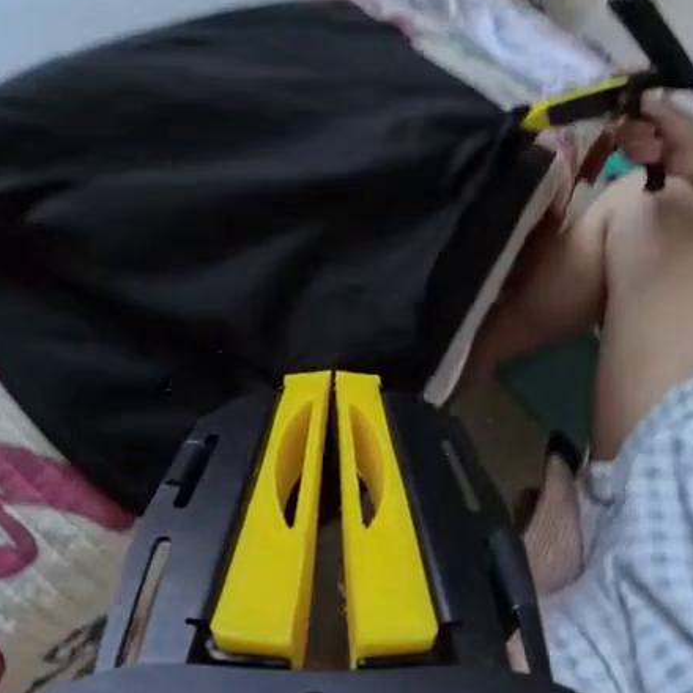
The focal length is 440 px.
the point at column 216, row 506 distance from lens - 8 cm
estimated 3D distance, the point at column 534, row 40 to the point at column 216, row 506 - 118 cm
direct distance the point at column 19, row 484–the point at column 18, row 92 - 32 cm
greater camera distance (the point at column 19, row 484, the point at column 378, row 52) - The point at column 378, row 52
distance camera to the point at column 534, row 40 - 86 cm
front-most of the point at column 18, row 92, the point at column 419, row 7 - The point at column 18, row 92
